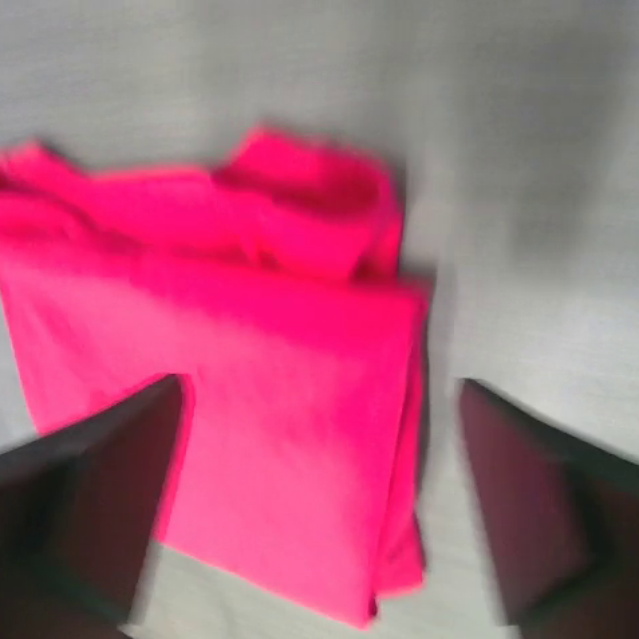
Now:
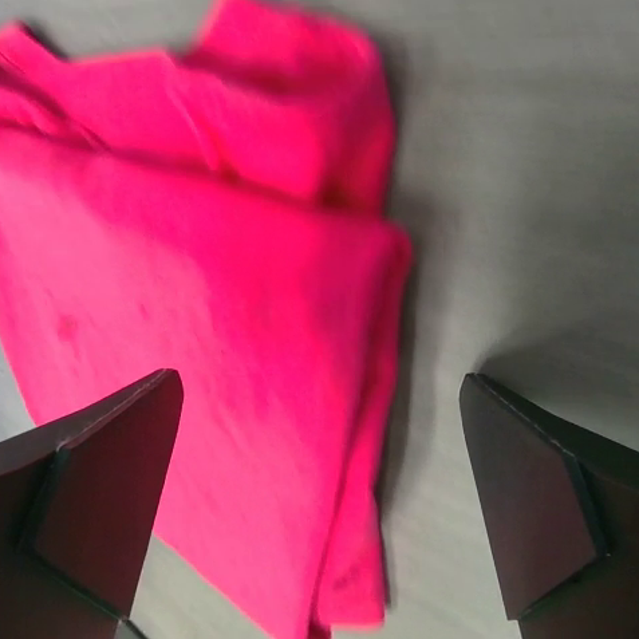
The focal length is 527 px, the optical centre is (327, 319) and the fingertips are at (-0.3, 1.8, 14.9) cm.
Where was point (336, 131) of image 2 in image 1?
[367, 234]
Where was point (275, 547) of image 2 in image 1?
[335, 543]
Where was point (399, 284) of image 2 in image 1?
[419, 329]
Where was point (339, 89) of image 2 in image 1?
[370, 207]
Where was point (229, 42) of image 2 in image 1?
[263, 164]
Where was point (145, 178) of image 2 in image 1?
[184, 269]
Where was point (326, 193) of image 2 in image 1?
[356, 271]
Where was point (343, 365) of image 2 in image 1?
[384, 394]
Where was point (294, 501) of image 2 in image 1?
[354, 502]
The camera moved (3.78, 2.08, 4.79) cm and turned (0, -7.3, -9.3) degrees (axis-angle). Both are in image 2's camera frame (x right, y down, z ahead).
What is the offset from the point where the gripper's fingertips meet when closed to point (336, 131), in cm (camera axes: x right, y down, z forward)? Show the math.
In image 1: (367, 234)
Lens distortion: small
With the camera's turn undone = (367, 234) rotated by (0, 7.3, 9.3) degrees = (449, 246)
Disparity in y = 246 - 131 = 115 px
Pixels from centre = 246 - 319 = -73 px
Depth = (focal length * move down - pixels from centre * move ahead) / disparity = (527 * 2.08 - (-73) * 4.79) / 115 = (1096.16 - (-349.67)) / 115 = 1445.83 / 115 = 12.6 cm
Right of the camera = (x - centre x) * depth / focal length = (336 - 327) * 12.6 / 527 = 0.2 cm
Down from the camera = (y - centre y) * depth / focal length = (131 - 319) * 12.6 / 527 = -4.5 cm
Offset = (right, down, depth) - fingertips = (0.2, -4.5, 12.6) - (-0.3, 1.8, 14.9) = (0.5, -6.3, -2.3) cm
Would closing now pinch that exact spot? no
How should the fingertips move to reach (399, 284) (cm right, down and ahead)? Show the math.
In image 1: (419, 329)
Lens distortion: small
With the camera's turn undone = (419, 329) rotated by (0, 7.3, 9.3) degrees = (487, 350)
Disparity in x = 487 - 399 = 88 px
Pixels from centre = 487 - 327 = 160 px
Depth = (focal length * move right - pixels from centre * move ahead) / disparity = (527 * 3.78 - 160 * 4.79) / 88 = (1992.06 - 766.4) / 88 = 1225.66 / 88 = 13.9 cm
Right of the camera = (x - centre x) * depth / focal length = (399 - 327) * 13.9 / 527 = 1.9 cm
Down from the camera = (y - centre y) * depth / focal length = (284 - 319) * 13.9 / 527 = -0.9 cm
Offset = (right, down, depth) - fingertips = (1.9, -0.9, 13.9) - (-0.3, 1.8, 14.9) = (2.2, -2.7, -1.0) cm
Would closing now pinch that exact spot? no
